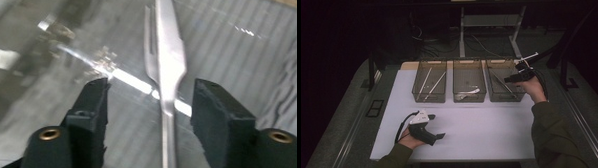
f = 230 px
The point at (168, 28) is at a depth of 7.2 inches.
The distance between the lens and the metal fork @ (167, 78) is 7.1 inches.
As the crow flies, the point at (20, 21) to the metal fork @ (167, 78) is 6.4 inches.
Given the point at (117, 161) and the point at (270, 12), the farther one from the lens is the point at (270, 12).
Relative to the camera, the point at (159, 160) sits at a depth of 6.9 inches.
